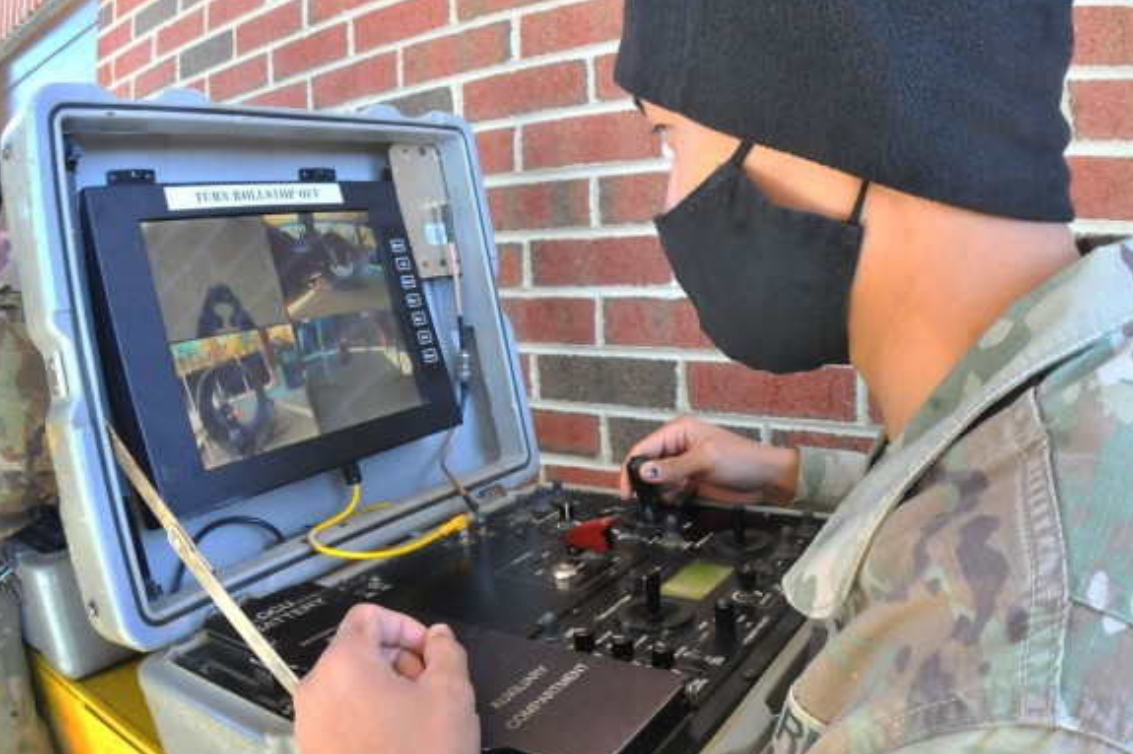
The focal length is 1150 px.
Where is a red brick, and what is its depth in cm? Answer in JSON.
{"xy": [773, 390], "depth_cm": 126.3}
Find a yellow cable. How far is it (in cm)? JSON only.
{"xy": [383, 550], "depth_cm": 98.5}
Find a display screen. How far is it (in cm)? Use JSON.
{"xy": [263, 331], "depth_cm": 97.4}
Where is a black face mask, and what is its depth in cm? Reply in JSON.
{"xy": [763, 272], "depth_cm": 76.6}
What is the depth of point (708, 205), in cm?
76.0
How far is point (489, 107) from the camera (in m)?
1.424
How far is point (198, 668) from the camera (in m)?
0.824
